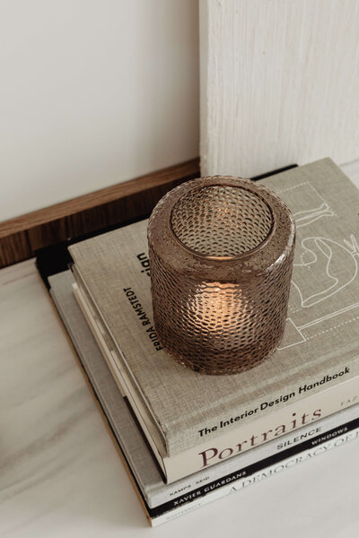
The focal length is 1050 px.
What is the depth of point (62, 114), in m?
0.82
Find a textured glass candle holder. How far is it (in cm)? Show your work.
Position in the image: (220, 272)
Opposite edges: (218, 372), (222, 177)
Apparent span = √((222 - 218)² + (372 - 177)²) = 195 px
True span ≈ 13.0 cm
Distance = focal length · true span / apparent span = 1050 · 13.0 / 195 = 70.0 cm
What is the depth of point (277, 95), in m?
0.87
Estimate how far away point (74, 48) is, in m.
0.79
